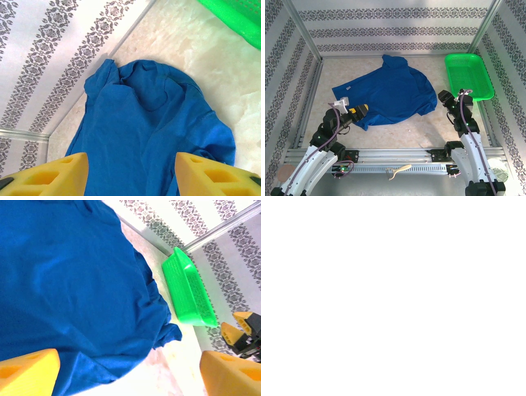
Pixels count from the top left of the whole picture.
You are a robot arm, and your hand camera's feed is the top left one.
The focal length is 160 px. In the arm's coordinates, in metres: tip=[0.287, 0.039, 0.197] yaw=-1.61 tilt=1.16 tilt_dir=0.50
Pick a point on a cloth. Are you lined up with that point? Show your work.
Cloth: pixel (138, 130)
Going straight down, the gripper lands at: (242, 168)
Offset right in the image: about -0.172 m
Offset up in the image: about 0.083 m
Image right, in the arm's axes = (cos(yaw), sin(yaw)) = (cos(-1.61), sin(-1.61)) = (-0.039, -0.999)
Image up, in the arm's axes = (-sin(yaw), cos(yaw)) = (0.999, -0.039)
Move = offset right * image right + offset up * image up = -0.172 * (-0.039, -0.999) + 0.083 * (0.999, -0.039) = (0.090, 0.169) m
Target = tip + move = (0.287, 0.039) + (0.090, 0.169) = (0.377, 0.208) m
Distance to move = sqrt(0.090^2 + 0.169^2) = 0.191 m
Lined up (within 0.02 m)? 0.191 >= 0.02, so no
